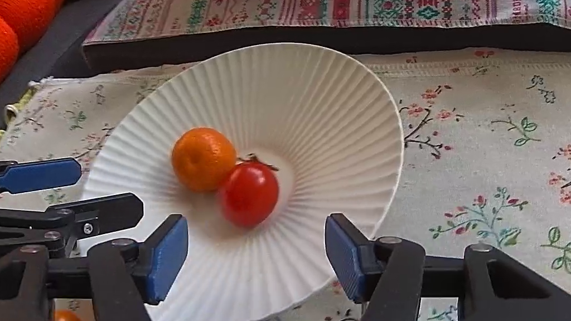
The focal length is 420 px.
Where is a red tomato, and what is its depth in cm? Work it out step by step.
Pixel: (247, 196)
Edge pixels: (230, 221), (269, 167)
Apparent span = √((269 − 230)² + (221 − 167)²) = 67 px
Physical span ≈ 4.0 cm
Depth = focal length × physical span / apparent span = 420 × 4.0 / 67 = 25.1 cm
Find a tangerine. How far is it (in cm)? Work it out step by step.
Pixel: (204, 156)
Edge pixels: (182, 184), (222, 134)
Apparent span = √((222 − 182)² + (184 − 134)²) = 64 px
Physical span ≈ 4.1 cm
Depth = focal length × physical span / apparent span = 420 × 4.1 / 64 = 26.9 cm
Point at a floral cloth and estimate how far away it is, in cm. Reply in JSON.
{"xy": [566, 161], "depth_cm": 19.7}
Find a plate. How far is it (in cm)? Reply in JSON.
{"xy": [315, 116], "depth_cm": 27.1}
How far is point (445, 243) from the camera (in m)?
0.202
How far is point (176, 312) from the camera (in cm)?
19.2
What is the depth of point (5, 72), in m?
0.507
